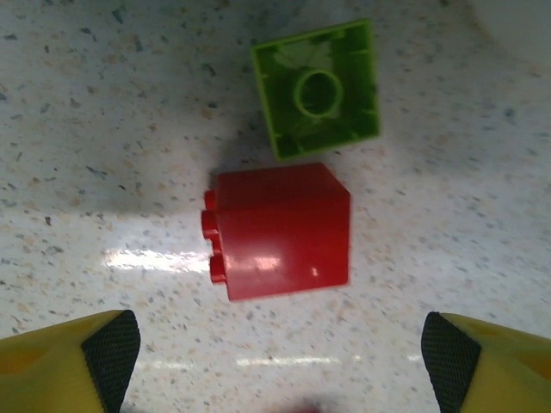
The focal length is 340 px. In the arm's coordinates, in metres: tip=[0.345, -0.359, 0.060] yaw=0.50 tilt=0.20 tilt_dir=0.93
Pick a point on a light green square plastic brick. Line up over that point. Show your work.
Light green square plastic brick: at (317, 88)
Where the gripper would land: (273, 302)
Gap right in the picture ≈ 0.017 m
Gap up in the picture ≈ 0.062 m
Picture right, in the arm's axes = (cos(yaw), sin(yaw)) = (cos(0.50), sin(0.50)) = (0.878, 0.479)
Picture up, in the arm's axes = (-sin(yaw), cos(yaw)) = (-0.479, 0.878)
Move = gap right × picture right + gap up × picture up = 0.017 × (0.878, 0.479) + 0.062 × (-0.479, 0.878) = (-0.015, 0.063) m
Goal = tip + move = (0.345, -0.359) + (-0.015, 0.063) = (0.330, -0.296) m
Length of the move = √((-0.015)² + 0.063²) = 0.065 m
Lined up already (within 0.02 m)? 0.065 ≥ 0.02, so no
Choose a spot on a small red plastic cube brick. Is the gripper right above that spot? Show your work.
Small red plastic cube brick: at (280, 231)
Where the gripper would land: (273, 302)
Gap right in the picture ≈ 0.002 m
Gap up in the picture ≈ 0.025 m
Picture right, in the arm's axes = (cos(yaw), sin(yaw)) = (cos(0.50), sin(0.50)) = (0.878, 0.479)
Picture up, in the arm's axes = (-sin(yaw), cos(yaw)) = (-0.479, 0.878)
Move = gap right × picture right + gap up × picture up = 0.002 × (0.878, 0.479) + 0.025 × (-0.479, 0.878) = (-0.010, 0.023) m
Goal = tip + move = (0.345, -0.359) + (-0.010, 0.023) = (0.335, -0.336) m
Length of the move = √((-0.010)² + 0.023²) = 0.025 m
Lined up (within 0.02 m)? 0.025 ≥ 0.02, so no
